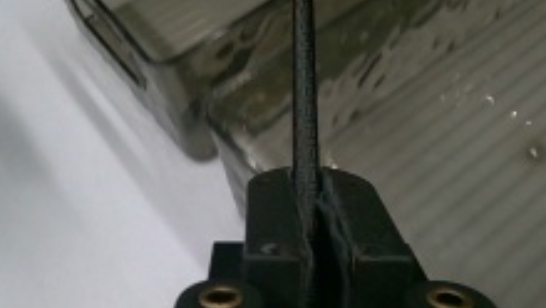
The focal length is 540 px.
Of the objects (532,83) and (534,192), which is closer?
(534,192)

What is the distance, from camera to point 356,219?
8.4 cm

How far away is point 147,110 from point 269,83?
112 mm

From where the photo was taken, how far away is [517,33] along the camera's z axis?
12.34 inches

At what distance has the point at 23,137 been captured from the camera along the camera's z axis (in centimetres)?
31.1

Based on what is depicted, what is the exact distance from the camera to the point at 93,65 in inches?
13.33

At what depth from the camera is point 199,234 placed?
0.259m

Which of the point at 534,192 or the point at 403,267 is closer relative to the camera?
the point at 403,267

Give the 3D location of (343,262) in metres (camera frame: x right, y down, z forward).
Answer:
(0.010, 0.015, 0.077)

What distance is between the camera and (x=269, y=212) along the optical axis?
89 millimetres

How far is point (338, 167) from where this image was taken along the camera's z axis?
273 mm

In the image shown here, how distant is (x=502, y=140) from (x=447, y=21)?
6.9 cm

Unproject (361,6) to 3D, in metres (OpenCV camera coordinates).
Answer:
(0.038, -0.064, 0.238)

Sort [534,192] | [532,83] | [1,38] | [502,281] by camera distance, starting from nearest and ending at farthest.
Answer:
[502,281] → [534,192] → [532,83] → [1,38]

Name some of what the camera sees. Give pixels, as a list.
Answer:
- chopstick (301, 23)

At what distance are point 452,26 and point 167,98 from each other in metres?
0.160

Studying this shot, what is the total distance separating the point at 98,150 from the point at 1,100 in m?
0.085

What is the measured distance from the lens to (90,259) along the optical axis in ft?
0.851
